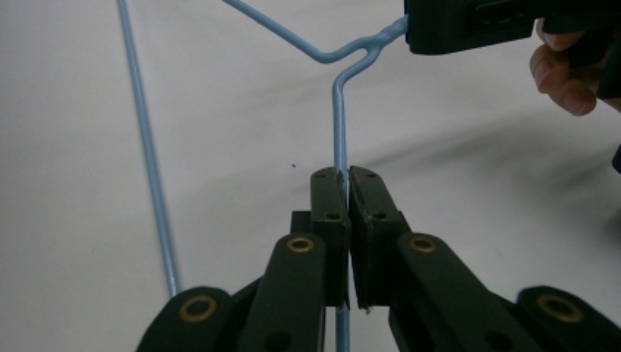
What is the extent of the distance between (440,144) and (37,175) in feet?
0.688

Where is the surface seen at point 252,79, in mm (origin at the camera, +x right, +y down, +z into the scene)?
(-34, -58, 191)

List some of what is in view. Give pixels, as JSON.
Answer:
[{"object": "blue wire", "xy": [340, 110]}]

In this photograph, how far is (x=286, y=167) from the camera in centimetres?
16.6

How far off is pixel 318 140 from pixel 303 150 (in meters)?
0.011

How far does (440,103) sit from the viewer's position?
0.209 metres

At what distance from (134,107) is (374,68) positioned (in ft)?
0.491

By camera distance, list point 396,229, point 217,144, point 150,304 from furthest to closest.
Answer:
point 217,144, point 150,304, point 396,229

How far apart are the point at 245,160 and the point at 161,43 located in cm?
9.7

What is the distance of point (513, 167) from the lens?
193 mm

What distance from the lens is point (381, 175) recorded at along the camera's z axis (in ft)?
0.573

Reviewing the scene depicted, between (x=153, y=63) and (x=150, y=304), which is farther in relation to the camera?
(x=153, y=63)

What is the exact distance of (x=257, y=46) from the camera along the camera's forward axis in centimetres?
20.6

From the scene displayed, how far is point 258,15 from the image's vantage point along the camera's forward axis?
8.36 inches

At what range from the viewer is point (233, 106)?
17.9 cm

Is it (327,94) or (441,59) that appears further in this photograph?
(441,59)

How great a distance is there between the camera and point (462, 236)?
0.165 meters

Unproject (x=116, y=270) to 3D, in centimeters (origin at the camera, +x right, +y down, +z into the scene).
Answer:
(-7.9, 3.9, 12.9)
